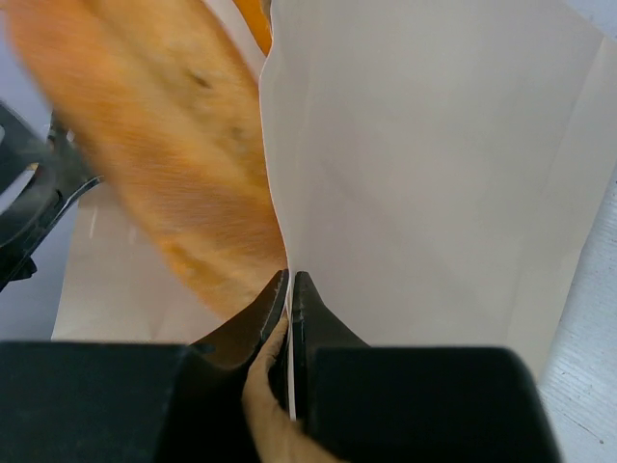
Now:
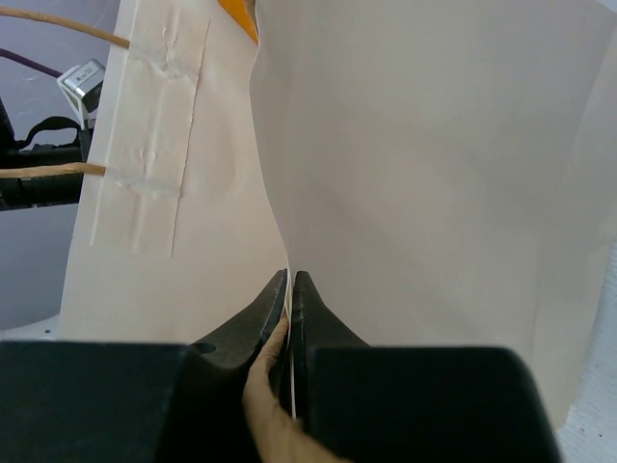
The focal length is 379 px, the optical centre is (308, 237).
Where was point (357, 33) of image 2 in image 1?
[380, 29]
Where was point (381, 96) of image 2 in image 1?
[407, 90]
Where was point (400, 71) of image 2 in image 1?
[425, 64]
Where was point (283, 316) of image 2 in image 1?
on the gripper
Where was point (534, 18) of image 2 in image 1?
out of view
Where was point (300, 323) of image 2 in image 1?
on the gripper
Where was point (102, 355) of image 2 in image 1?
on the gripper
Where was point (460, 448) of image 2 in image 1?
on the gripper
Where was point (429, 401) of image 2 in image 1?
on the gripper
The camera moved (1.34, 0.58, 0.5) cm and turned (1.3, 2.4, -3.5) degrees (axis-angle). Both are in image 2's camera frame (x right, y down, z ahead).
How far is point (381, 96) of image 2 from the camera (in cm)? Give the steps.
In image 1: (407, 90)
Lens distortion: small
Corrected for the turn = (407, 90) rotated by (-1.3, -2.4, 3.5) degrees = (398, 107)
Shift in x = 398 - 381 = 17 px
Pixels from centre = 398 - 308 = 90 px
Depth = (focal length × move right - pixels from centre × move ahead) / shift = (379 × 1.34 - 90 × 0.5) / 17 = (507.86 - 45) / 17 = 462.86 / 17 = 27.2 cm
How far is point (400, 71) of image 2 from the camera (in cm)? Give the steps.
In image 1: (425, 64)
Lens distortion: small
Corrected for the turn = (425, 64) rotated by (-1.3, -2.4, 3.5) degrees = (417, 83)
Shift in x = 417 - 400 = 17 px
Pixels from centre = 417 - 308 = 109 px
Depth = (focal length × move right - pixels from centre × move ahead) / shift = (379 × 1.34 - 109 × 0.5) / 17 = (507.86 - 54.5) / 17 = 453.36 / 17 = 26.7 cm
